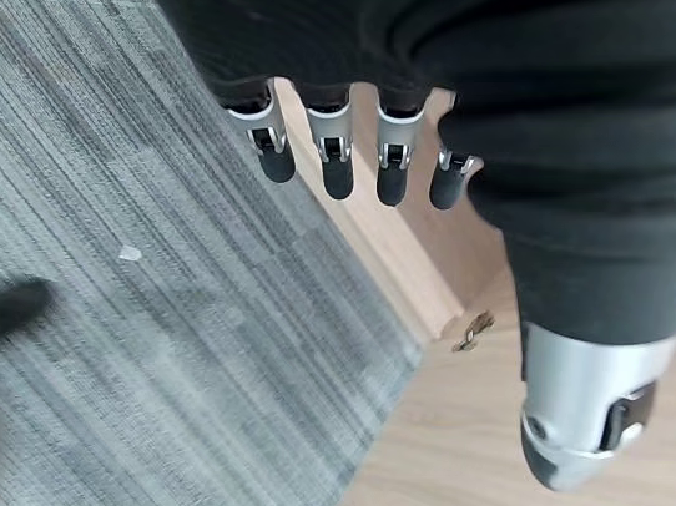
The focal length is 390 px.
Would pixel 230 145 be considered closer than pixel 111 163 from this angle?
No

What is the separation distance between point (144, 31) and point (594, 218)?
2.739ft

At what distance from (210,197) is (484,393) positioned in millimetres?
536

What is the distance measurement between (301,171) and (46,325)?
46.6 centimetres

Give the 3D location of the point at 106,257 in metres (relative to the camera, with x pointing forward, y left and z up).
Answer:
(0.583, 0.328, -0.009)

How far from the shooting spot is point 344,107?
139 millimetres

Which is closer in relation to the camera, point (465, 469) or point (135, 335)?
point (465, 469)

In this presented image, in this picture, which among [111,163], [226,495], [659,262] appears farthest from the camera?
[111,163]

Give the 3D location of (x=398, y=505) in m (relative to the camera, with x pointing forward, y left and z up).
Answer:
(0.495, -0.081, -0.343)

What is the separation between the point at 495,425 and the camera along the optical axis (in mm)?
479

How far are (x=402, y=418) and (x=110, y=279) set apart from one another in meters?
0.499

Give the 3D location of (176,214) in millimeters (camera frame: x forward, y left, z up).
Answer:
(646, 254, 58)

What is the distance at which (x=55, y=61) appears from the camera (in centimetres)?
63.8

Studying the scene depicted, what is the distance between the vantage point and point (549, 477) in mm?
87

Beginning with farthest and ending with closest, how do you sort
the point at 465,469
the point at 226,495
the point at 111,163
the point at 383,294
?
the point at 383,294, the point at 111,163, the point at 226,495, the point at 465,469

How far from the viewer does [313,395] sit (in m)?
0.652

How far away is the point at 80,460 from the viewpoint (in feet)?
1.605

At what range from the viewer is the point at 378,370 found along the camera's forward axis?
725 mm

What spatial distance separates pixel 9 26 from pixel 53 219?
0.977 feet

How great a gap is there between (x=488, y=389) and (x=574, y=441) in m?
0.516

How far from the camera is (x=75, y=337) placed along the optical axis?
53.4 cm

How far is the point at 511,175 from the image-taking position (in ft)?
0.211
